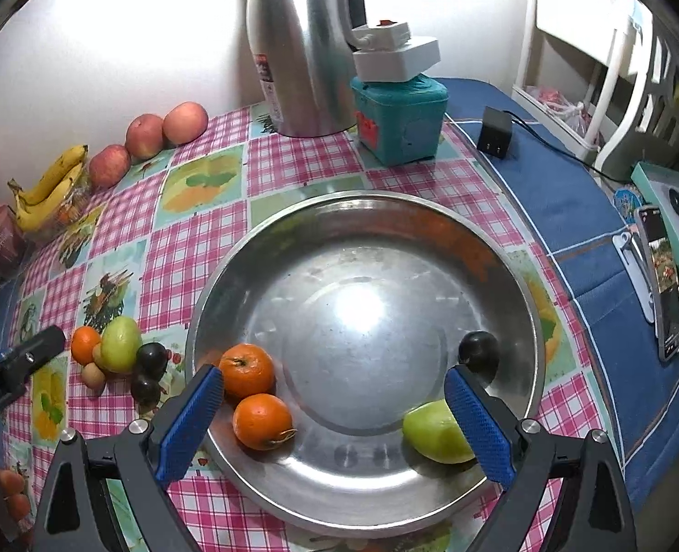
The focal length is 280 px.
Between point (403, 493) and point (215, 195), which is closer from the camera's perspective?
point (403, 493)

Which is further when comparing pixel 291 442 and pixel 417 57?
pixel 417 57

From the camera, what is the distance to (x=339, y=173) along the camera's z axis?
275 mm

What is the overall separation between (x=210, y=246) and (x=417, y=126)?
0.225m

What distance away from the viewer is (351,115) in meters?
0.312

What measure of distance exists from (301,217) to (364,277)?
2.64 inches

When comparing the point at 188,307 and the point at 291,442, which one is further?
the point at 188,307

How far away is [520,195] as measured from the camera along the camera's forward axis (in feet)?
0.805

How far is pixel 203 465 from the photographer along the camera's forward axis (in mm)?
150

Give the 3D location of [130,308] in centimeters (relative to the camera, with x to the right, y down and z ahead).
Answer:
(-20.6, 3.0, 22.1)

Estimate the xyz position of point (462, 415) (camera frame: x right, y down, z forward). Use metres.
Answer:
(0.047, 0.052, 0.090)

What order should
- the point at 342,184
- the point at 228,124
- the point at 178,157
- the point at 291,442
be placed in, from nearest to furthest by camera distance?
the point at 291,442 < the point at 342,184 < the point at 178,157 < the point at 228,124

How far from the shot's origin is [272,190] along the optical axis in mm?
272

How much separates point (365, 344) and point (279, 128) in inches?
11.41

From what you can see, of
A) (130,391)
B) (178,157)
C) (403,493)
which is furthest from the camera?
(178,157)

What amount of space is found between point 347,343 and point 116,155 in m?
0.460

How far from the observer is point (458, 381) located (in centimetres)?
9.6

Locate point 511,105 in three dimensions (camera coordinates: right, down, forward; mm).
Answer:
(300, -301, 356)

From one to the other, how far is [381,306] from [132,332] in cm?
20.2

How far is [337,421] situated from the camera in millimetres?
164

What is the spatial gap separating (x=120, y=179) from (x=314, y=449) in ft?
1.605

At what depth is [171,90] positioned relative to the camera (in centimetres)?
32.9

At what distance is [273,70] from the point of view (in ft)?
0.800
